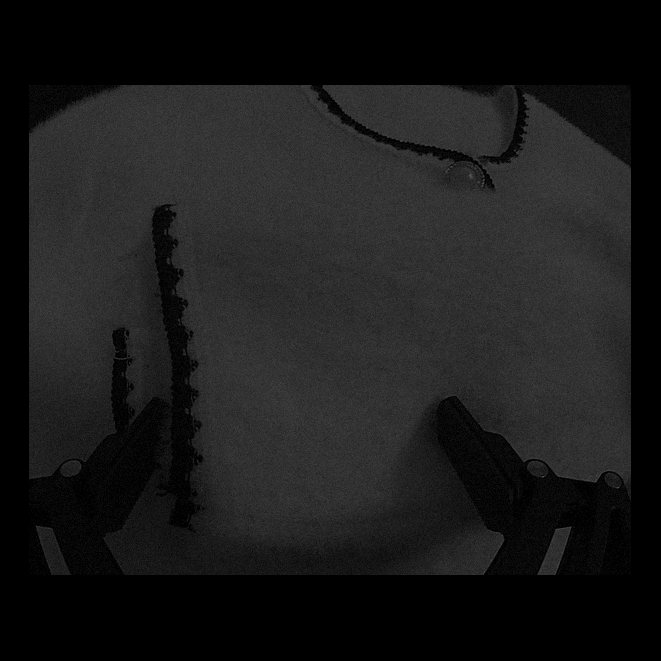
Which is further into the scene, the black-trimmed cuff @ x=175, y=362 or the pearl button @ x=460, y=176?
the pearl button
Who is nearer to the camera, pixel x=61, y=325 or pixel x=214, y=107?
pixel x=61, y=325
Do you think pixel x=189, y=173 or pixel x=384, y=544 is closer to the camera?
pixel x=384, y=544
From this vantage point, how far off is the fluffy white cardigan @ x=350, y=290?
4.3 inches
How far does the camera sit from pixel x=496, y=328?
4.4 inches
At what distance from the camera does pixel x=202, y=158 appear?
4.6 inches
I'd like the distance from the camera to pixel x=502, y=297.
4.4 inches
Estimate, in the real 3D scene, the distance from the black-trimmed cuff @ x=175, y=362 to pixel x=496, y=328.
4.6 inches
